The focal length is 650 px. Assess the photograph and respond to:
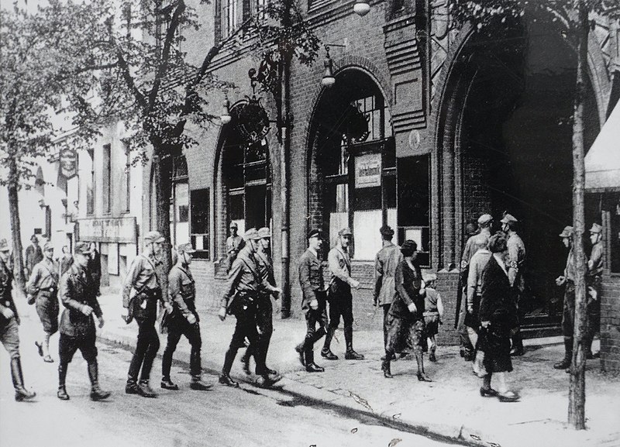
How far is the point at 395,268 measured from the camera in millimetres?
9422

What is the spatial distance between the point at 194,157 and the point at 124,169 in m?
6.60

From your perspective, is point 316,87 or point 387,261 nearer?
point 387,261

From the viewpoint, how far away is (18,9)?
22.1ft

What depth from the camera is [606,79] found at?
27.6 feet

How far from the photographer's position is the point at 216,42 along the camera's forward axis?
1641 centimetres

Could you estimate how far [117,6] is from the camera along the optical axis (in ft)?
38.6

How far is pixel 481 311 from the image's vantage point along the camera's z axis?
7.42 m

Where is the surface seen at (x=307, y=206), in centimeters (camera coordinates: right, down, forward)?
(-6, -38, 1442)

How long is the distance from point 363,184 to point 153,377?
6.30 m

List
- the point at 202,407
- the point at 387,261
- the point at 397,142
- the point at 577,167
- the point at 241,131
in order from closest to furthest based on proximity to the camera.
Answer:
the point at 577,167, the point at 202,407, the point at 387,261, the point at 397,142, the point at 241,131

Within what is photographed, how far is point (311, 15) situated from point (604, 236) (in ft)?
27.3

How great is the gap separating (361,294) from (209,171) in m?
6.53

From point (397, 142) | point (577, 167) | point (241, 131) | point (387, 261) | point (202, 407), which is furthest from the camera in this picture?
point (241, 131)

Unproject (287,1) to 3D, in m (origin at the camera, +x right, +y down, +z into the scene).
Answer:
(-0.48, -4.77, 14.09)

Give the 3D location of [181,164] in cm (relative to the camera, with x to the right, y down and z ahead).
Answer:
(-366, -168, 1866)

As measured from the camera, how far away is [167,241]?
1202 cm

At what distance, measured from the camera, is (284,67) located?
48.3ft

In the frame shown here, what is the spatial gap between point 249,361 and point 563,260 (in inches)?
232

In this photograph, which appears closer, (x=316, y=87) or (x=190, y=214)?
(x=316, y=87)

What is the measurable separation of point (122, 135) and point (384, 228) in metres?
5.75

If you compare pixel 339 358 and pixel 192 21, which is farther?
pixel 192 21

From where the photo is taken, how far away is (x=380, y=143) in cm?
1310
